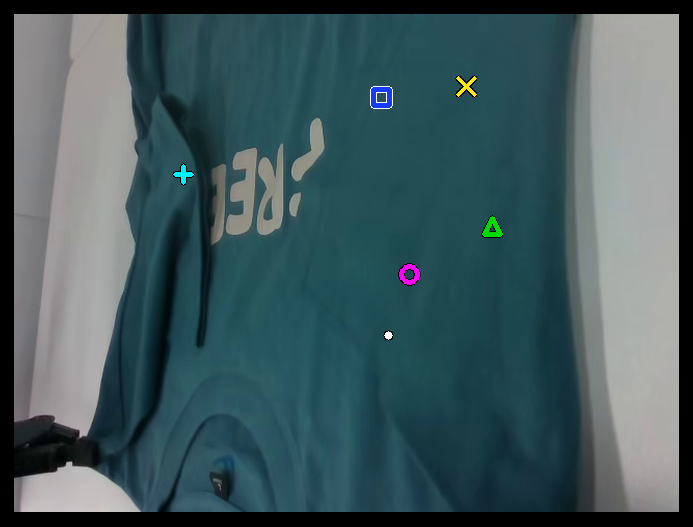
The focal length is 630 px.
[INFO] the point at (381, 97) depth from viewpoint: 29.6 centimeters
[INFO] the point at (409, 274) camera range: 26.7 centimeters
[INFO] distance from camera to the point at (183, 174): 46.6 centimeters
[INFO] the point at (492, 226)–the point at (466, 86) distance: 6.1 centimeters
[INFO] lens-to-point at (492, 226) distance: 23.5 centimeters
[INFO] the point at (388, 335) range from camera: 27.1 centimeters
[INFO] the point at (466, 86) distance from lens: 25.5 centimeters
